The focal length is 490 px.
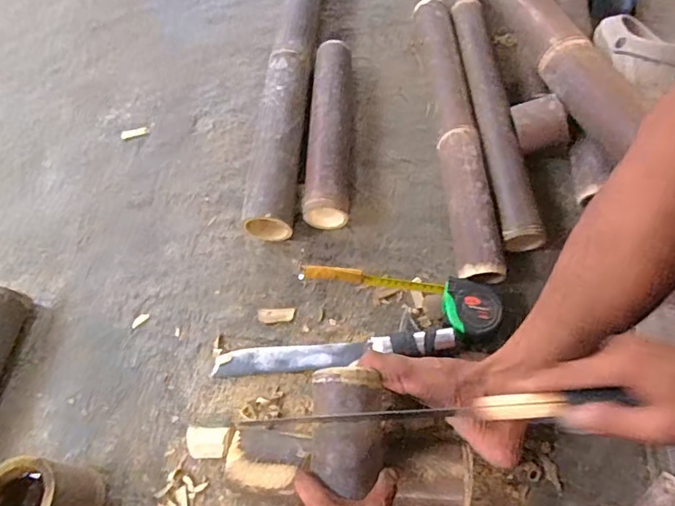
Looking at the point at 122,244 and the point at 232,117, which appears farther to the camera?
the point at 232,117

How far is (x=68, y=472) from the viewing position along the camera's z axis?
573 millimetres

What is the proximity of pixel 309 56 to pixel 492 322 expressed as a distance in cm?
54.8

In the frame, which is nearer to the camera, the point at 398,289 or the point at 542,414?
the point at 542,414

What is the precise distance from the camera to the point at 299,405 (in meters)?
0.639

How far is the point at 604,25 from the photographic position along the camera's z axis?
0.763 meters

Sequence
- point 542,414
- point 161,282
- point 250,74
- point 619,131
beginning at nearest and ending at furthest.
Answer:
1. point 542,414
2. point 619,131
3. point 161,282
4. point 250,74

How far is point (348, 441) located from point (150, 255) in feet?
1.444

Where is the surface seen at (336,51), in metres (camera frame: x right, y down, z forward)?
(0.000, -0.348, 0.841)

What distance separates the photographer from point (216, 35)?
976 millimetres

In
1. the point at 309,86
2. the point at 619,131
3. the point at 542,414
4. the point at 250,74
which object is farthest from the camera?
the point at 250,74

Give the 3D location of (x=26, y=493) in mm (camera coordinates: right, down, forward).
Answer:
(-352, 273, 569)

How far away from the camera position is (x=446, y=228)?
2.401 feet

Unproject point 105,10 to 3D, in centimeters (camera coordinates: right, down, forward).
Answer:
(-47.4, -49.6, 101.8)

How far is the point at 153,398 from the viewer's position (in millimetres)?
670

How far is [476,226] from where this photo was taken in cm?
65.9

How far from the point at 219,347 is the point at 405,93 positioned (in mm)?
533

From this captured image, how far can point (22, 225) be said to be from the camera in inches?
32.17

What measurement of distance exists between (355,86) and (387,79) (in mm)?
62

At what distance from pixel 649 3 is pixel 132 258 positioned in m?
1.017

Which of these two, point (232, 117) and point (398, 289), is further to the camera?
point (232, 117)

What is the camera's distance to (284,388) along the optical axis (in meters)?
0.654

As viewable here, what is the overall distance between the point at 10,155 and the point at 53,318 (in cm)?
35.3
